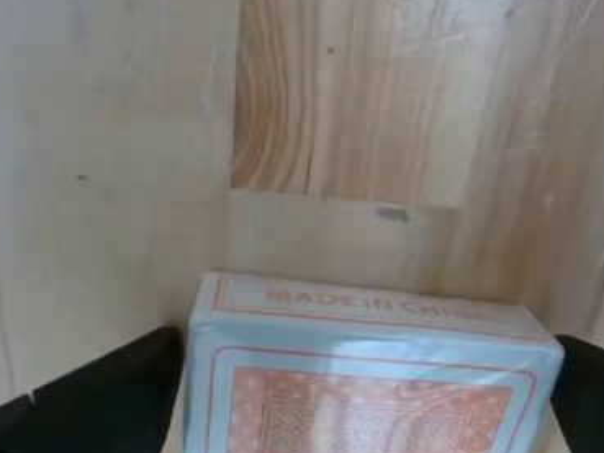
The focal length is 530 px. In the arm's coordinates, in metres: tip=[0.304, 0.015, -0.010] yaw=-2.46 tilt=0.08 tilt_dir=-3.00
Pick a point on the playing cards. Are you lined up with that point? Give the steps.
Playing cards: pixel (362, 416)
Spot straight below the gripper: (365, 353)
Gap right in the image ≈ -0.001 m
Gap up in the image ≈ -0.014 m
Image right, in the arm's axes = (cos(yaw), sin(yaw)) = (cos(-2.46), sin(-2.46)) = (-0.777, -0.630)
Image up, in the arm's axes = (-sin(yaw), cos(yaw)) = (0.630, -0.777)
Move = gap right * image right + gap up * image up = -0.001 * (-0.777, -0.630) + (-0.014) * (0.630, -0.777) = (-0.008, 0.012) m
Target = tip + move = (0.304, 0.015) + (-0.008, 0.012) = (0.296, 0.027) m
Length of the move = sqrt((-0.008)^2 + 0.012^2) = 0.014 m
Lined up (within 0.02 m)? 0.014 < 0.02, so yes
